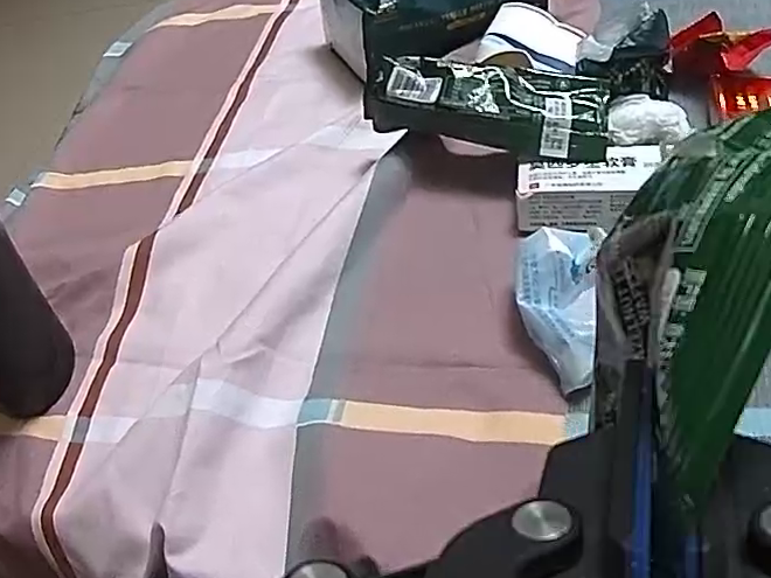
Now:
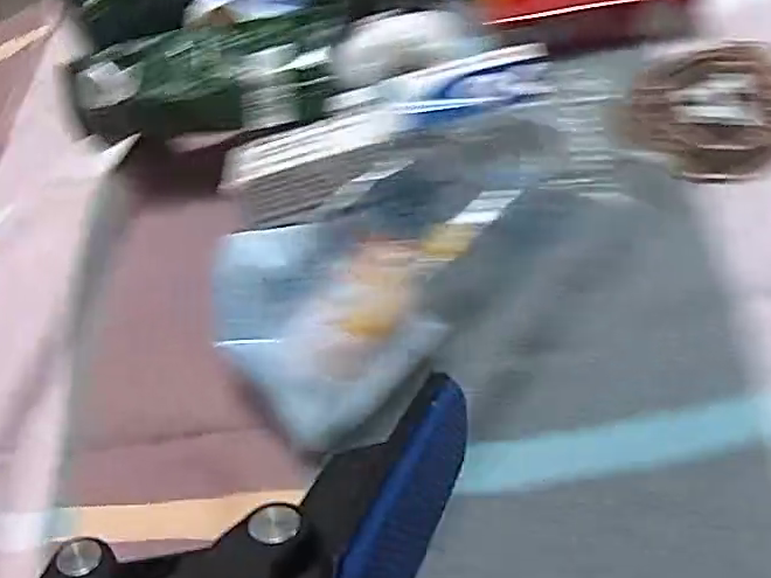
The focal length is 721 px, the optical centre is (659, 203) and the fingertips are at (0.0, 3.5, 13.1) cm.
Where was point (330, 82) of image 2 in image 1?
[599, 136]
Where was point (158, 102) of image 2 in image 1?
[460, 112]
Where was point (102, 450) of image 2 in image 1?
[371, 363]
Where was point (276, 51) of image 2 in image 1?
[563, 103]
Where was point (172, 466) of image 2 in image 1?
[442, 385]
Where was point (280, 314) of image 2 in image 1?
[572, 293]
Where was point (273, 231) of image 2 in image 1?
[572, 233]
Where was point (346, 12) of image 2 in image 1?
[612, 87]
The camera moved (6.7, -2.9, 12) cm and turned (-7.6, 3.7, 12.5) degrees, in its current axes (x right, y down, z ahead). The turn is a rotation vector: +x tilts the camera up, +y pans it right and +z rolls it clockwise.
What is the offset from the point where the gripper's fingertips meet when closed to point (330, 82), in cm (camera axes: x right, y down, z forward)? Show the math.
Match in image 1: (599, 136)
Lens distortion: too large to triangulate
Depth: about 27.6 cm
Right of the camera: about -13.8 cm
Down from the camera: about -5.1 cm
From the fingertips = (right, down, depth) - fingertips = (-13.8, -5.1, 27.6) - (0.0, 3.5, 13.1) = (-13.8, -8.6, 14.5) cm
Between the fingers? no
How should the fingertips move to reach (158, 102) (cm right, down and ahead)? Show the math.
Match in image 1: (460, 112)
Lens distortion: too large to triangulate
Depth: about 25.3 cm
Right of the camera: about -21.6 cm
Down from the camera: about -4.4 cm
From the fingertips = (right, down, depth) - fingertips = (-21.6, -4.4, 25.3) - (0.0, 3.5, 13.1) = (-21.6, -7.9, 12.2) cm
Between the fingers? no
